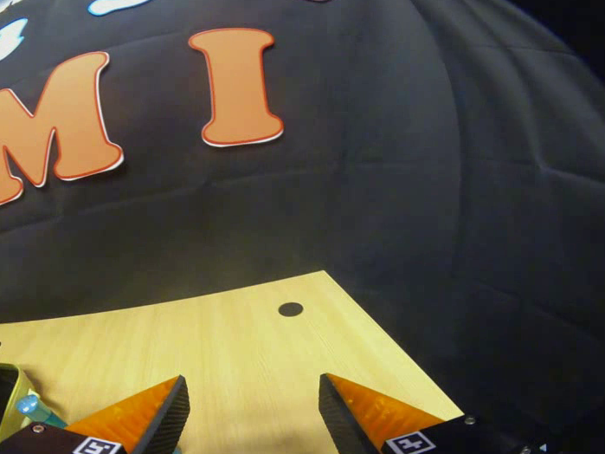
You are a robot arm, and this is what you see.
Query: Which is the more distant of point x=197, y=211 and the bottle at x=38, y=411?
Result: That's point x=197, y=211.
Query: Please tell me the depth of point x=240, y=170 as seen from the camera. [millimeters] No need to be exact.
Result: Around 542 mm.
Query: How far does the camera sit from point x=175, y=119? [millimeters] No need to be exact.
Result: Maybe 450 mm.
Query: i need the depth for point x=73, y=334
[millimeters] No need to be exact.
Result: Estimated at 436 mm.
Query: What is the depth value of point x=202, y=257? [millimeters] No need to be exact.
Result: 583 mm or so.
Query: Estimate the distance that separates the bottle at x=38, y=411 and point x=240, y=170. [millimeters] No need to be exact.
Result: Roughly 575 mm in a straight line.
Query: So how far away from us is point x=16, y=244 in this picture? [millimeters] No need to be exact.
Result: That's 375 mm.
